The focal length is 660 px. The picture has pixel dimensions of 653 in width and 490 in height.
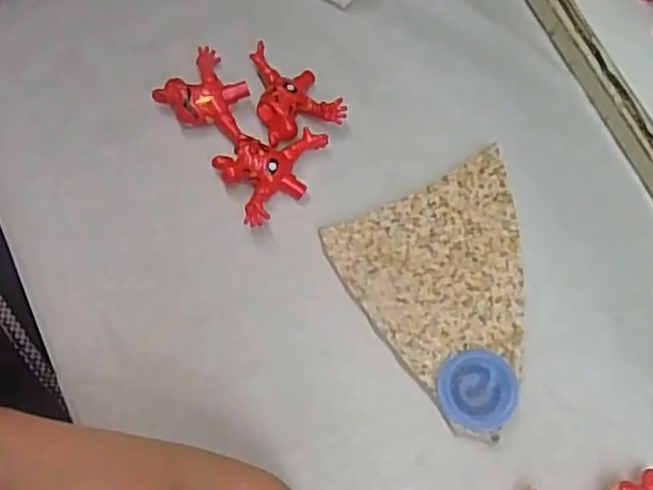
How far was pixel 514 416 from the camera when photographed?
25.3 cm

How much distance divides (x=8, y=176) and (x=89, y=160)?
0.031m

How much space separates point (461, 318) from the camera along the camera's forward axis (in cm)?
26.0

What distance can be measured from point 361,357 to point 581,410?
0.088 metres

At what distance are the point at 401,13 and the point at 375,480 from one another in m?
0.205

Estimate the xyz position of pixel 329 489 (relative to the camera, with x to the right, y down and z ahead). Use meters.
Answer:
(0.001, 0.089, 0.241)

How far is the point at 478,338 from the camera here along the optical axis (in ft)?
0.846

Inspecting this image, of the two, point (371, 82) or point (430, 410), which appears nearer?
point (430, 410)

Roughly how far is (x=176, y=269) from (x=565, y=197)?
16.6 cm

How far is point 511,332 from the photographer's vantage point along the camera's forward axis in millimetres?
260

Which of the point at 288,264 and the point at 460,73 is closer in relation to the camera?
the point at 288,264

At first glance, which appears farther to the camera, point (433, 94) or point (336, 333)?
point (433, 94)

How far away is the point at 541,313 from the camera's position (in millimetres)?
266

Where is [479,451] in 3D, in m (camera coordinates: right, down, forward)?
(0.058, 0.078, 0.249)

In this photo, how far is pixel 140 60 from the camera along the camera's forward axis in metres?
0.291

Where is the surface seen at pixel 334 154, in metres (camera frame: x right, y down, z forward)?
(0.004, -0.039, 0.285)

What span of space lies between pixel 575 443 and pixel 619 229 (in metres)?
0.093

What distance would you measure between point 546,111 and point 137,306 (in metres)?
0.196

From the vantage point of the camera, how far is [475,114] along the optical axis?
29.2 centimetres

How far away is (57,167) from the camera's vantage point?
27.0cm

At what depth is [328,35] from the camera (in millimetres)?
301
